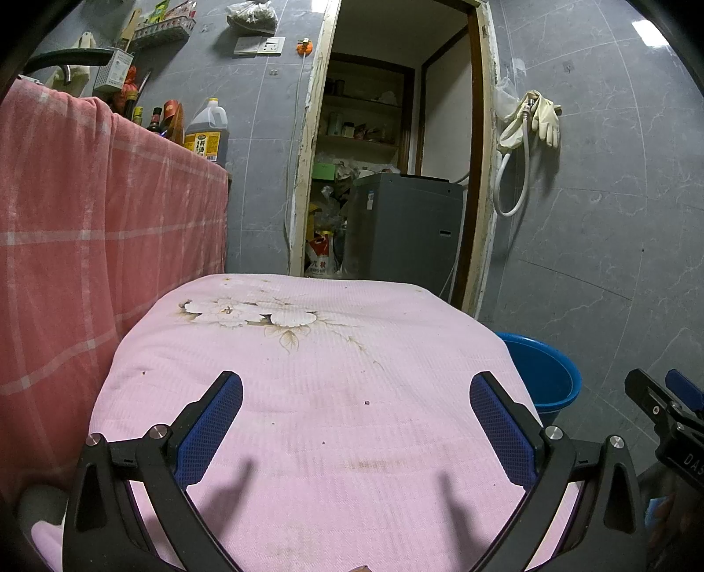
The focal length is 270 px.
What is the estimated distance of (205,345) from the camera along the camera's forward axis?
0.709ft

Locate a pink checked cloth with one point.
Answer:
(88, 220)

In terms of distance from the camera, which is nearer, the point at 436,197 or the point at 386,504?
the point at 386,504

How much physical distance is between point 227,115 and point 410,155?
164.7 cm

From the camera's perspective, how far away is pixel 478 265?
3.336ft

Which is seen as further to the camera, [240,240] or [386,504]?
[240,240]

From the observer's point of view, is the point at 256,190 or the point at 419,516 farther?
the point at 256,190

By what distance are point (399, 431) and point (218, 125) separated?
0.868 m

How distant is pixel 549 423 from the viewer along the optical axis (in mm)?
331

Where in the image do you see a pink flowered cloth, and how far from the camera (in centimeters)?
(308, 352), 23.0 centimeters

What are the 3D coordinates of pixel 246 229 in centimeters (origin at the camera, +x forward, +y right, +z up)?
(78.5, -33.8, 21.1)

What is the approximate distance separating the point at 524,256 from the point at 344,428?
1030 millimetres

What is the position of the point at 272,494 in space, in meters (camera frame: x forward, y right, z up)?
(0.103, -0.041, -0.099)

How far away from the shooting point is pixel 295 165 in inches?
30.09

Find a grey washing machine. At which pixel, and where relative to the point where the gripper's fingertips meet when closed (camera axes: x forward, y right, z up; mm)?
[405,225], offset (1142, 251, 385)

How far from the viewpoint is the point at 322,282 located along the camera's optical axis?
0.500m

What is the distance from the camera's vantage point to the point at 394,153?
6.600 ft

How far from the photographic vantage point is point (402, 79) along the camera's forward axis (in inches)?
70.14

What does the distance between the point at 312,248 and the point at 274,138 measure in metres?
1.058

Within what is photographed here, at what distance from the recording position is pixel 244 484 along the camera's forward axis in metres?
0.105

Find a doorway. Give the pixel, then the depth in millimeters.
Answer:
(396, 154), 1997 millimeters

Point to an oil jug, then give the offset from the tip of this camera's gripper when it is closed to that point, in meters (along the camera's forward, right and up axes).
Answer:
(207,132), offset (0.458, -0.423, 0.508)
